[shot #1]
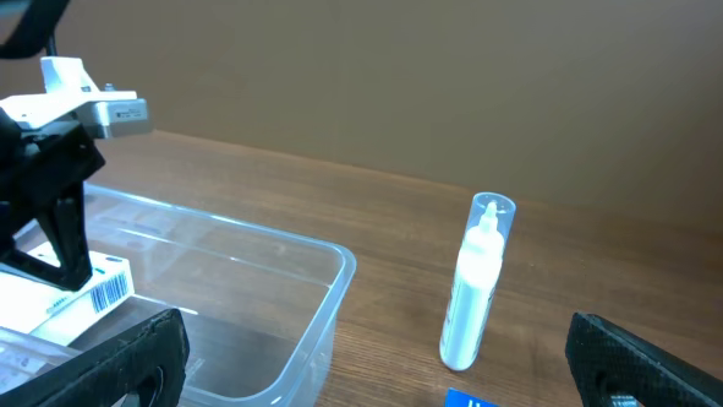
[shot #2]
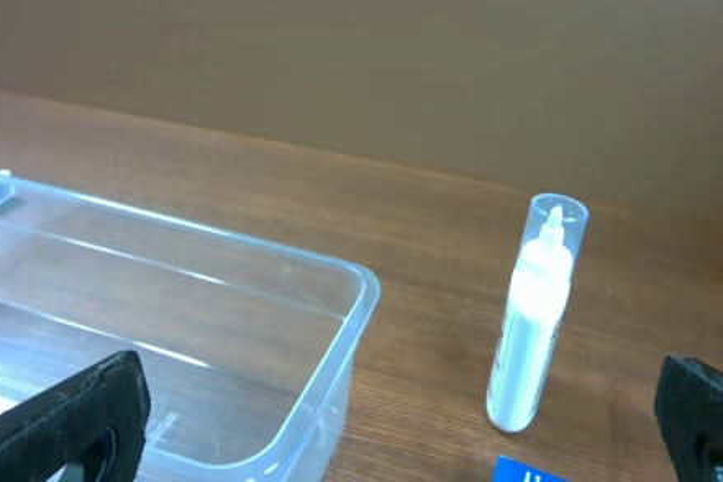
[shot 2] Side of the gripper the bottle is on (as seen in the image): right
